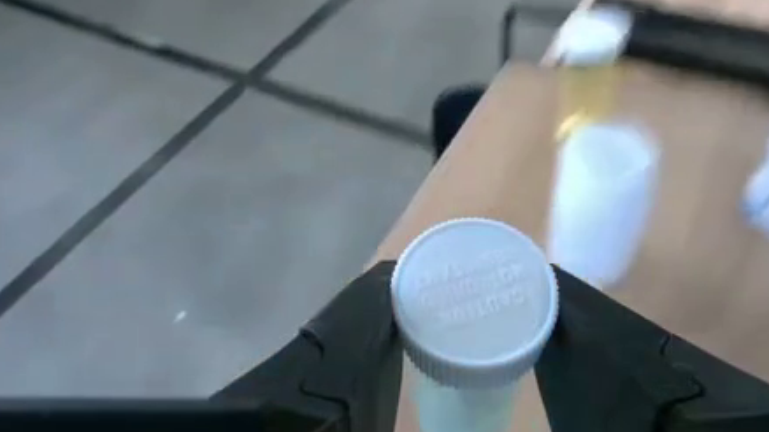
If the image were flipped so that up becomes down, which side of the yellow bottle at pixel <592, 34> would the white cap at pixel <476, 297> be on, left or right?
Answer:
left
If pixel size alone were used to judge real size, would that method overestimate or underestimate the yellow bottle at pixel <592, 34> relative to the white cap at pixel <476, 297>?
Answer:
underestimate
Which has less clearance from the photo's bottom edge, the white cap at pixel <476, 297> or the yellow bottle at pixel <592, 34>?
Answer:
the white cap
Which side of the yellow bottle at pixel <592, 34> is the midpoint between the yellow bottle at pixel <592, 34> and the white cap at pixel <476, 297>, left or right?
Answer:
left
